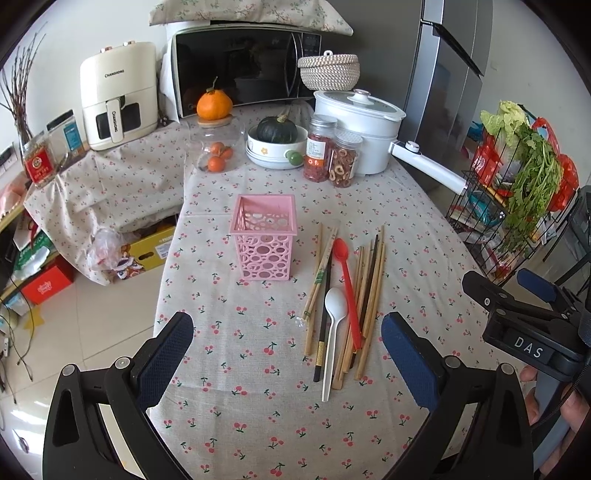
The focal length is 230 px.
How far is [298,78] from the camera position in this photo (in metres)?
0.562

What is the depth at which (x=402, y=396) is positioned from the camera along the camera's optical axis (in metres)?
0.213

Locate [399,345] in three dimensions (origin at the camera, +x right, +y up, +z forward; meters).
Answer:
(0.049, -0.043, 0.086)

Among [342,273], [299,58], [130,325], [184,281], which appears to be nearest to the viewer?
[184,281]

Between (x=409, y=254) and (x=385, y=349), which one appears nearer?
(x=385, y=349)

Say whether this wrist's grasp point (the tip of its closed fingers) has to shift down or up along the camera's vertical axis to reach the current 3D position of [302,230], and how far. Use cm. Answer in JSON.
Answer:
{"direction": "up", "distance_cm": 6.8}

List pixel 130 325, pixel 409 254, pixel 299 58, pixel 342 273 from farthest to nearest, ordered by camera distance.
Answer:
pixel 130 325, pixel 299 58, pixel 409 254, pixel 342 273

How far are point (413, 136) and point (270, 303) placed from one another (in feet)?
2.288

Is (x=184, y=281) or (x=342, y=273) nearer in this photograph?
(x=184, y=281)

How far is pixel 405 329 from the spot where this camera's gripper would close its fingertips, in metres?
0.068

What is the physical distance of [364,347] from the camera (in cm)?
25.7

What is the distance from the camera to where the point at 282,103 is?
0.652 meters

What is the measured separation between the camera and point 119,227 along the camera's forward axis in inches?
20.10

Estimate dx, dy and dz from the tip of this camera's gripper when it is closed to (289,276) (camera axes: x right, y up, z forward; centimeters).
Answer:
(0.0, -0.5, 20.3)

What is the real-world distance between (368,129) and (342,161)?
97 mm

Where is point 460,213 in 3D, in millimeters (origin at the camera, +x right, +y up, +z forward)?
(502, 103, 519)

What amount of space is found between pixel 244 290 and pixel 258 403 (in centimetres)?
15.7

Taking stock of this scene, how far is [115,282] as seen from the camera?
2.033 feet

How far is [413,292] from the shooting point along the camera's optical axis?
0.321 m

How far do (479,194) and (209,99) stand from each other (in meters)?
0.706

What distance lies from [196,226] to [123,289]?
48.6 centimetres

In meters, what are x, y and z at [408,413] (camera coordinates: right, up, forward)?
(0.148, -0.204, 0.197)

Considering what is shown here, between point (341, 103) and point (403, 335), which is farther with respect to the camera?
point (341, 103)

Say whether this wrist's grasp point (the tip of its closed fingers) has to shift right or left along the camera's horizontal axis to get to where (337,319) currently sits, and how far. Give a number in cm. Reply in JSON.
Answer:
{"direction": "right", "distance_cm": 6.3}

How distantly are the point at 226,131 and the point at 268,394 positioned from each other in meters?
0.512

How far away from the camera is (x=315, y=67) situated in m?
0.434

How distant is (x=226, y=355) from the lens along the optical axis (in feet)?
0.808
